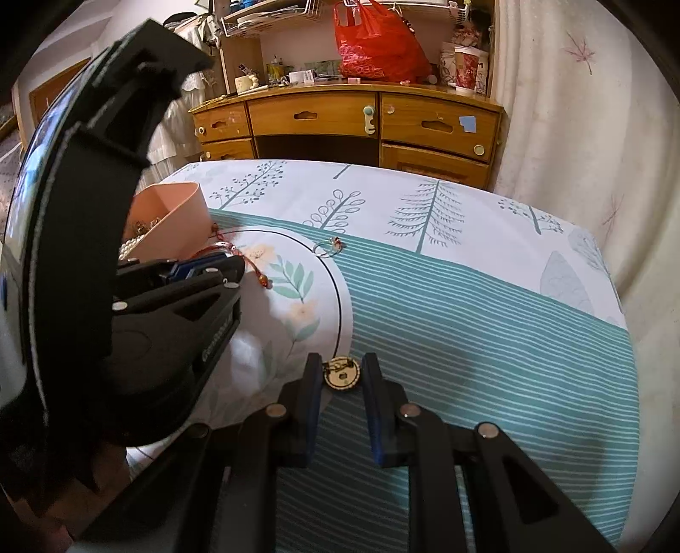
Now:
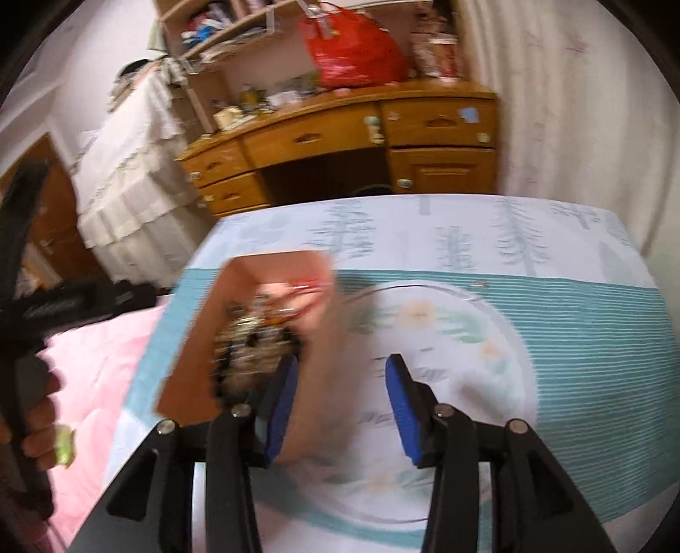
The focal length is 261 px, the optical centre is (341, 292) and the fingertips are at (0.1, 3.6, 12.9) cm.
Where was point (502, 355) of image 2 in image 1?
[314, 320]
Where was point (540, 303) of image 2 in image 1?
[403, 280]
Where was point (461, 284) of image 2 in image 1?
[316, 239]
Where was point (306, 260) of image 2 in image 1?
[186, 190]
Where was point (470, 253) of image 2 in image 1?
[351, 215]
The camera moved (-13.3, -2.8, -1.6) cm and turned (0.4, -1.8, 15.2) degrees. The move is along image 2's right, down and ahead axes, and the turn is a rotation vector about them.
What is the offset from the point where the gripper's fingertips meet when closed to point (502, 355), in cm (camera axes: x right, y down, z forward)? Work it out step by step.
Same point in image 1: (314, 320)
Lens distortion: too large to triangulate
Estimated depth ≈ 17.1 cm
Right of the camera ≈ 12.6 cm
Down from the camera ≈ 4.9 cm
Offset = (right, down, depth) − fingertips = (12.6, 4.9, 17.1) − (0.1, 3.6, 12.9) = (12.5, 1.3, 4.2) cm
Between the fingers? no
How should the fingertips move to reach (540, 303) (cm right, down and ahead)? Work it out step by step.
Same point in image 1: (403, 280)
Lens distortion: too large to triangulate
Estimated depth ≈ 18.5 cm
Right of the camera ≈ 18.0 cm
Down from the camera ≈ 1.0 cm
Offset = (right, down, depth) − fingertips = (18.0, 1.0, 18.5) − (0.1, 3.6, 12.9) = (17.9, -2.6, 5.6) cm
Between the fingers? no
